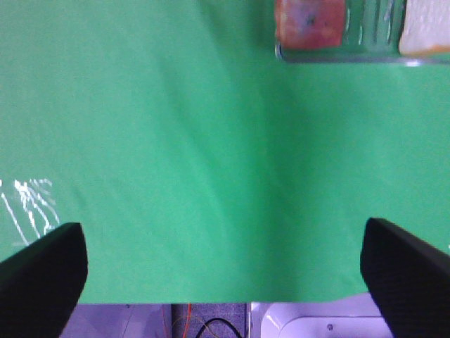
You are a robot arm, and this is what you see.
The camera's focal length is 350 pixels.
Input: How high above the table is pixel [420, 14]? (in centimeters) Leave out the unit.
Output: 2.5
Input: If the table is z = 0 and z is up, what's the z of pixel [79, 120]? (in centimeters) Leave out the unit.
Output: 0.0
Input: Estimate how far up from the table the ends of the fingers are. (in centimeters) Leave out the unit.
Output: 18.0
